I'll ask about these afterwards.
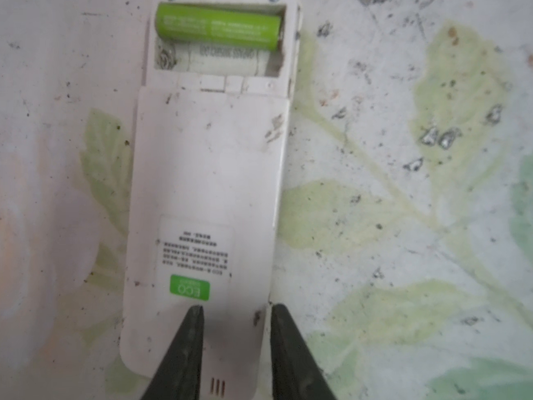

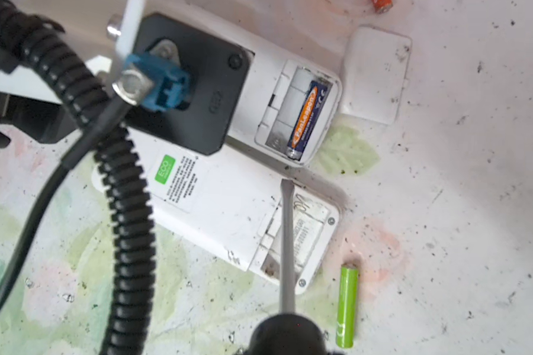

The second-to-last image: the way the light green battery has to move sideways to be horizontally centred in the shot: right.
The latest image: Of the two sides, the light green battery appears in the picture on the right.
